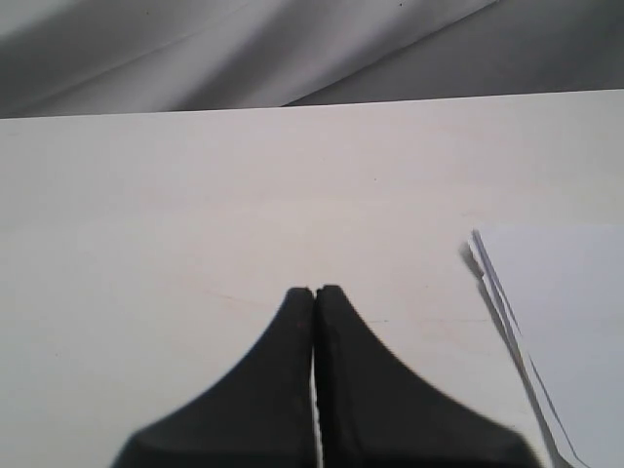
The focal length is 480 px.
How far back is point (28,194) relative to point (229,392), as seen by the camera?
43.3 cm
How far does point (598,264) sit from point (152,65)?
83.0 cm
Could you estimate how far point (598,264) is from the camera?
38.4 cm
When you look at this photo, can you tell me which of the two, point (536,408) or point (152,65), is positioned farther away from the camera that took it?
point (152,65)
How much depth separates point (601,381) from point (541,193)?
17.9 cm
